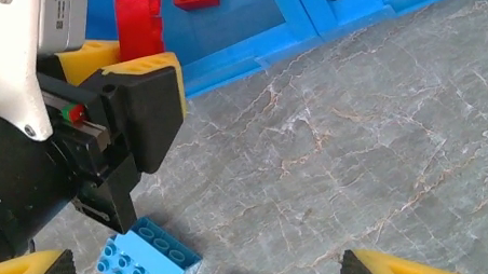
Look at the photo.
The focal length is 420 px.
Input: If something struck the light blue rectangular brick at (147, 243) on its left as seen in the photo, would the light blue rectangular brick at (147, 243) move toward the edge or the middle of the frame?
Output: the middle
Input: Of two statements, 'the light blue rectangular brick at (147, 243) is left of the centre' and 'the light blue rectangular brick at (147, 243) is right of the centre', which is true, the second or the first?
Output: the first
